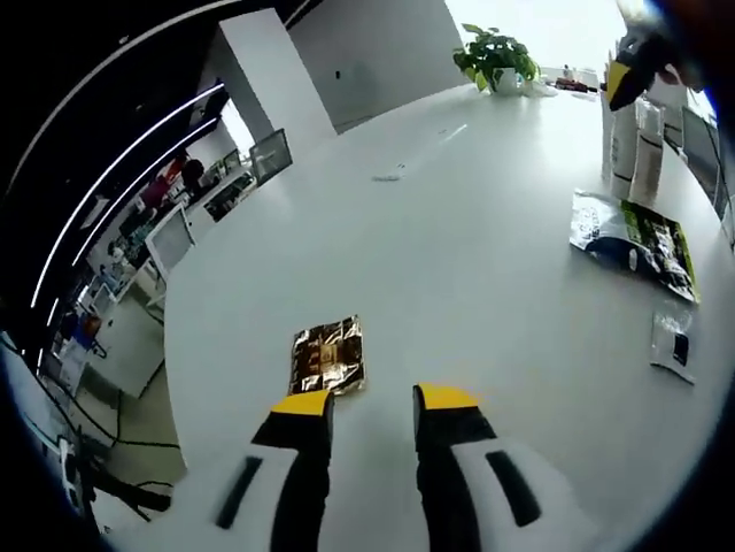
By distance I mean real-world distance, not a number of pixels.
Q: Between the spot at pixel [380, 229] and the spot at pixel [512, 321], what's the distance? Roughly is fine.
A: 17 centimeters
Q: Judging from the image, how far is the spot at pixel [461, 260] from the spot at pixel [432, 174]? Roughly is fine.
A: 18 centimeters
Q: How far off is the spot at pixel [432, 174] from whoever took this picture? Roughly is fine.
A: 31 centimeters
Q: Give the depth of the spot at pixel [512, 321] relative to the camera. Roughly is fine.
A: 14 centimeters
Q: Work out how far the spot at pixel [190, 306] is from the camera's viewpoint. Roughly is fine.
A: 33 centimeters
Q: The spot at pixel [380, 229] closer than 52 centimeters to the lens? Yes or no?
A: yes
